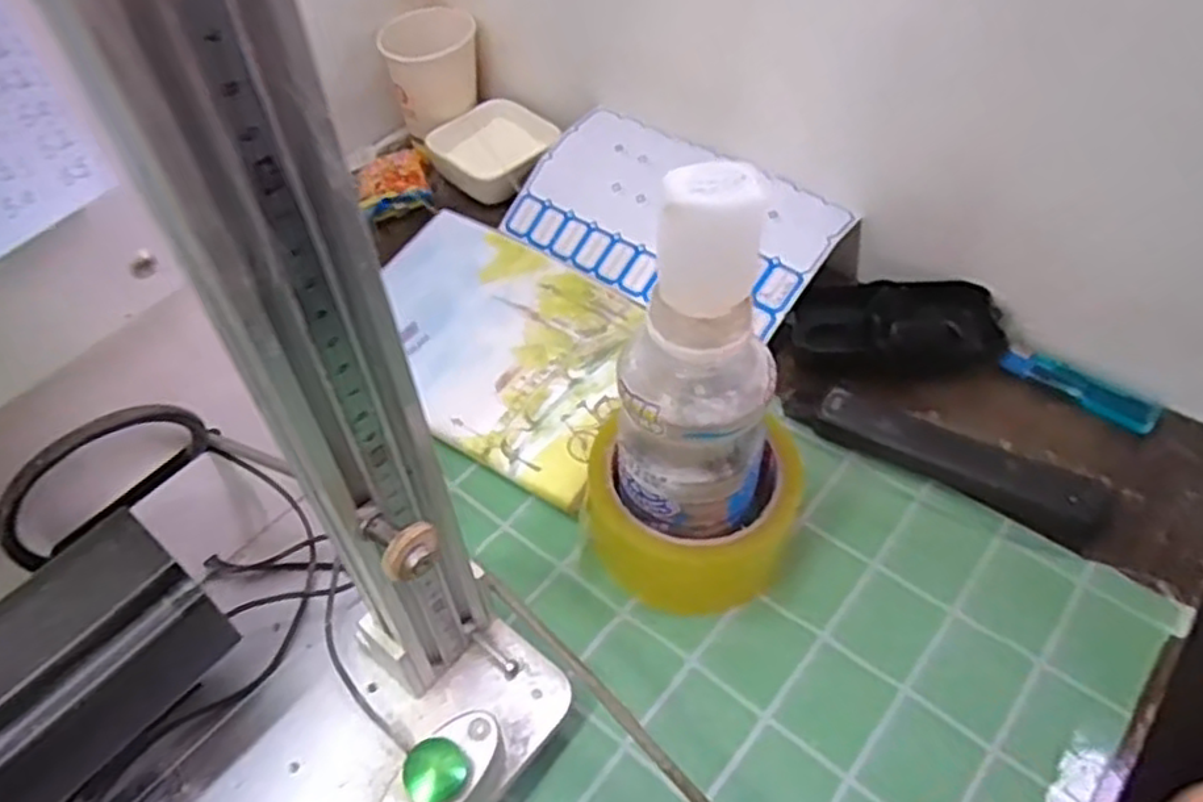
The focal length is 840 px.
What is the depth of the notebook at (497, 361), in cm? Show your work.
Edge pixels: (383, 274), (618, 400)
Physical size ≈ 15.8 cm
Size in pixels = √((618 − 383)² + (400 − 274)²) = 267 px
Distance = focal length × physical size / size in pixels = 840 × 15.8 / 267 = 49.7 cm
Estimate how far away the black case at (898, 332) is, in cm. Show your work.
Edge pixels: (788, 325), (1004, 328)
Physical size ≈ 12.2 cm
Size in pixels = √((1004 − 788)² + (328 − 325)²) = 216 px
Distance = focal length × physical size / size in pixels = 840 × 12.2 / 216 = 47.4 cm
